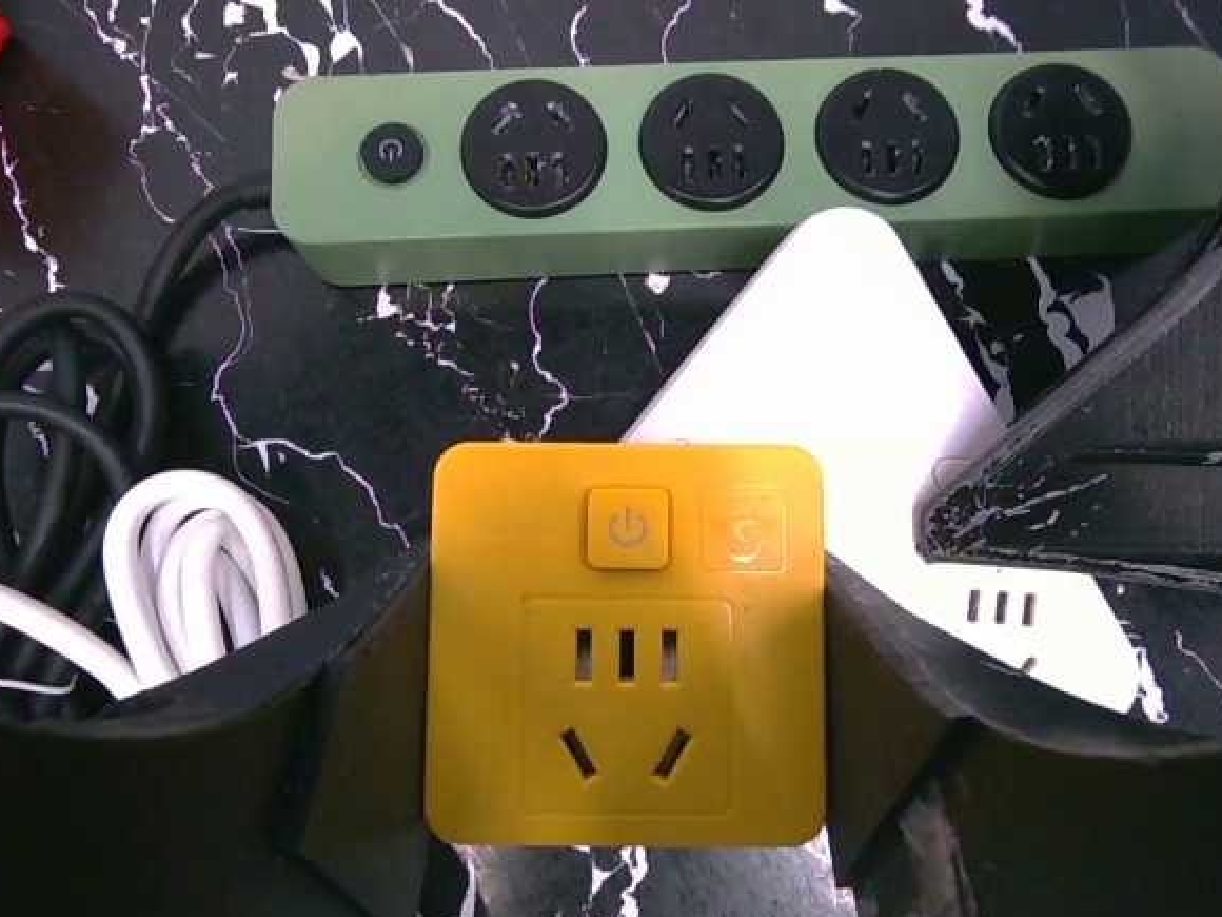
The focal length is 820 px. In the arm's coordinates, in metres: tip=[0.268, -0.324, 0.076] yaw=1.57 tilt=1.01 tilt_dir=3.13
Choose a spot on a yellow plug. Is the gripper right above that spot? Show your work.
Yellow plug: at (626, 656)
Spot straight below the gripper: (635, 569)
Gap right in the image ≈ -0.001 m
Gap up in the image ≈ -0.013 m
Image right, in the arm's axes = (cos(yaw), sin(yaw)) = (cos(1.57), sin(1.57)) = (0.001, 1.000)
Image up, in the arm's axes = (-sin(yaw), cos(yaw)) = (-1.000, 0.001)
Move = gap right × image right + gap up × image up = -0.001 × (0.001, 1.000) + (-0.013) × (-1.000, 0.001) = (0.013, -0.001) m
Goal = tip + move = (0.268, -0.324) + (0.013, -0.001) = (0.281, -0.325) m
Length of the move = √(0.013² + (-0.001)²) = 0.013 m
Lined up (within 0.02 m)? 0.013 < 0.02, so yes
